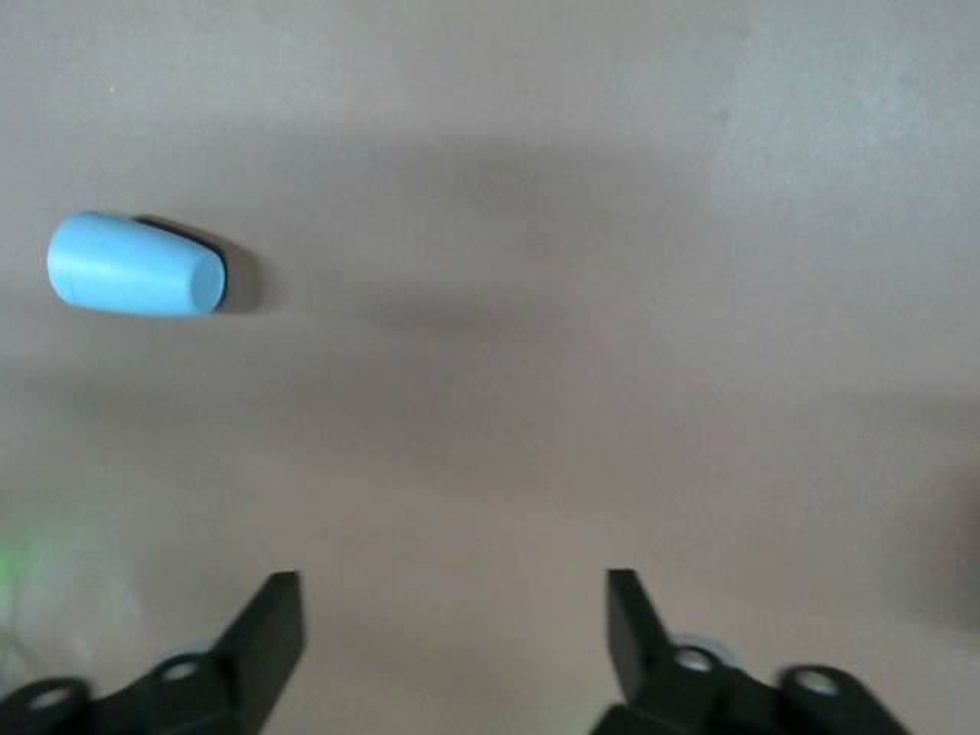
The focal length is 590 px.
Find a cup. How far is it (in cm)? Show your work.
Location: (135, 267)
Endpoints: (133, 315), (143, 217)
Size in pixels = √((143 - 133)² + (315 - 217)²) = 99 px
Physical size ≈ 8.2 cm
Depth = focal length × physical size / size in pixels = 590 × 8.2 / 99 = 48.9 cm
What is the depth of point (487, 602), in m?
0.554
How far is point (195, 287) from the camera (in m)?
0.460
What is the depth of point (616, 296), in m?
0.424
